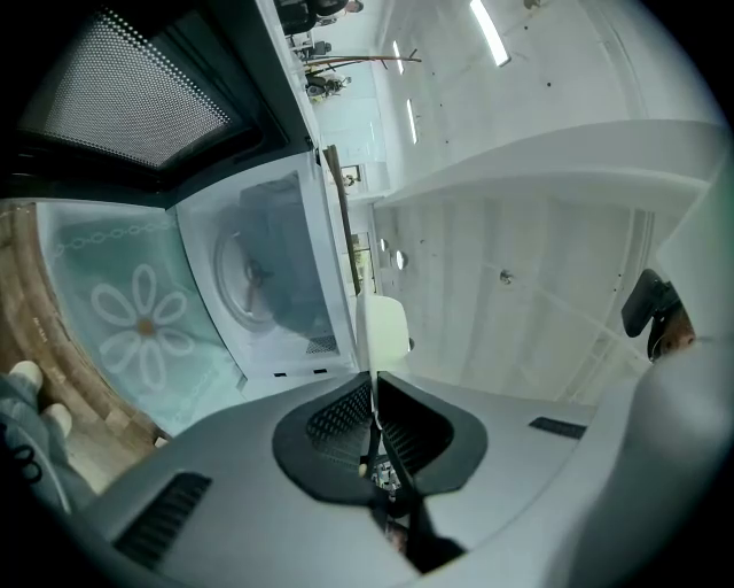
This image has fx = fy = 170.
<question>How far apart are pixel column 318, row 156 and pixel column 284, row 345 in real space, point to point?
A. 58 cm B. 33 cm C. 18 cm</question>
<answer>B.</answer>
<question>Quick one: depth of pixel column 284, row 345?
A. 32 cm B. 53 cm</question>
<answer>A.</answer>
<question>Distance of pixel column 359, row 141 relative to pixel column 299, row 285?
A. 462 cm B. 327 cm</question>
<answer>A.</answer>
<question>Depth reading at pixel column 468, row 179?
A. 28 cm B. 60 cm C. 130 cm</question>
<answer>C.</answer>
<question>Which is closer to where the photo was taken from, pixel column 299, row 285 or pixel column 359, row 141?
A. pixel column 299, row 285 B. pixel column 359, row 141</question>
<answer>A.</answer>
<question>How far apart, point to point, are pixel column 330, row 249 and pixel column 250, row 180?
A. 45 cm B. 14 cm C. 25 cm</question>
<answer>B.</answer>
